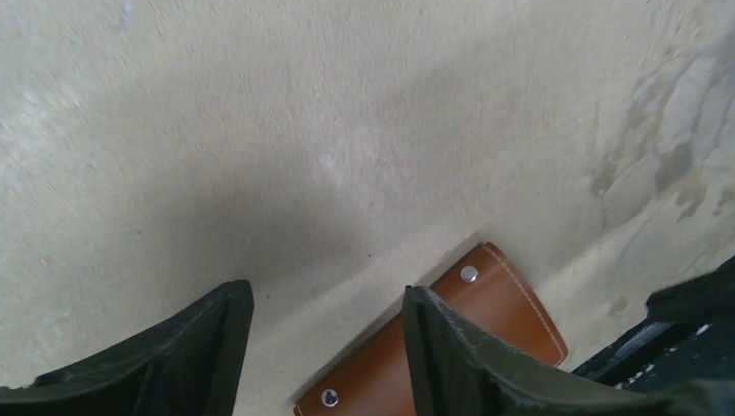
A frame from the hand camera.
nearer of the spot at pixel (588, 342) and the spot at pixel (494, 104) - The spot at pixel (494, 104).
camera proximity the spot at pixel (372, 14) vs the spot at pixel (684, 171) - The spot at pixel (372, 14).
depth excess of the spot at pixel (668, 106) over the spot at pixel (64, 150) - 8.5 centimetres.
the spot at pixel (138, 328) depth value - 14.1 centimetres.
